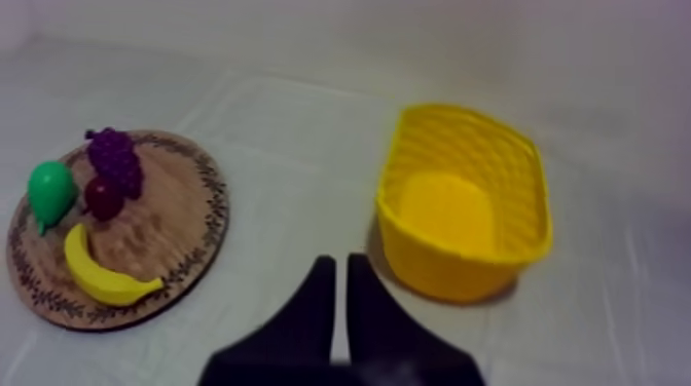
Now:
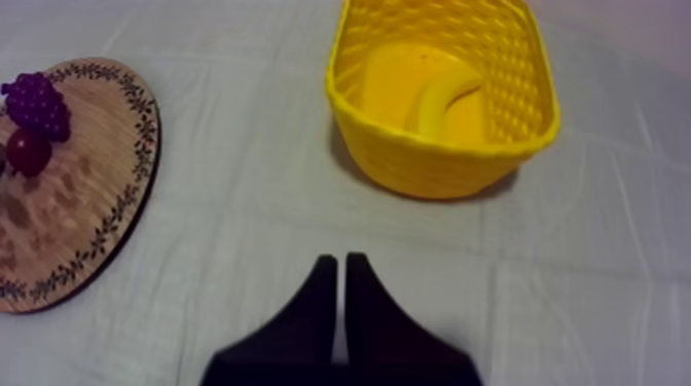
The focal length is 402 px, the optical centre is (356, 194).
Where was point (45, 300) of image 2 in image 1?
[102, 323]
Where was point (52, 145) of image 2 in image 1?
[125, 198]
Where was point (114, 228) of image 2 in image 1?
[180, 280]
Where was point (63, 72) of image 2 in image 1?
[141, 138]
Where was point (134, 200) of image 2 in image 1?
[201, 261]
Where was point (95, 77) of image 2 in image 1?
[171, 151]
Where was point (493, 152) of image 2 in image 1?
[496, 261]
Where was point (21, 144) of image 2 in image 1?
[100, 189]
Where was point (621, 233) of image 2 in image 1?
[602, 339]
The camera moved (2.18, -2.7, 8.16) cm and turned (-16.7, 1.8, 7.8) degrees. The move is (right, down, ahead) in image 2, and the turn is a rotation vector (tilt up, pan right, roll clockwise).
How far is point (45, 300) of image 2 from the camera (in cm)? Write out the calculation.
In image 1: (102, 323)
Lens distortion: too large to triangulate
Depth by eye ~ 25.8 cm
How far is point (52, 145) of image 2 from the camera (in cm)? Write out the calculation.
In image 1: (125, 198)
Lens distortion: too large to triangulate
Depth by eye ~ 33.3 cm
